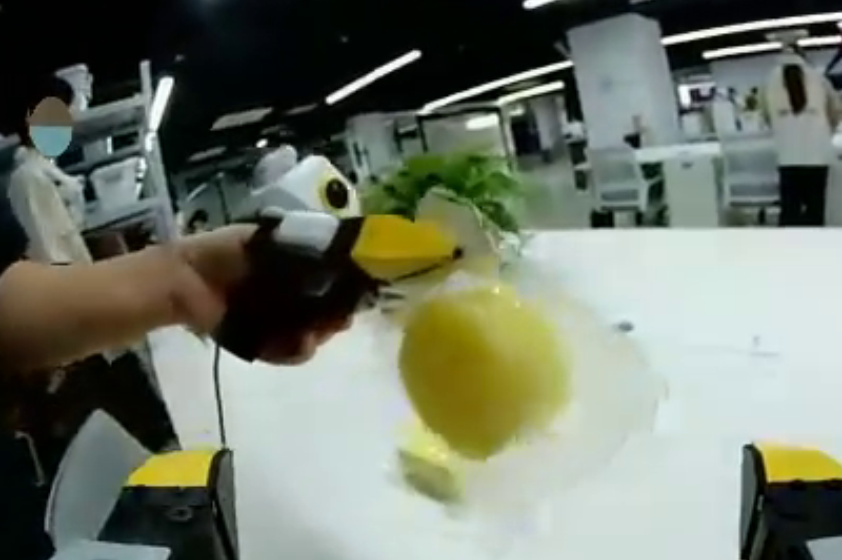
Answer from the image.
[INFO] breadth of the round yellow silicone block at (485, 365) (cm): 6.7
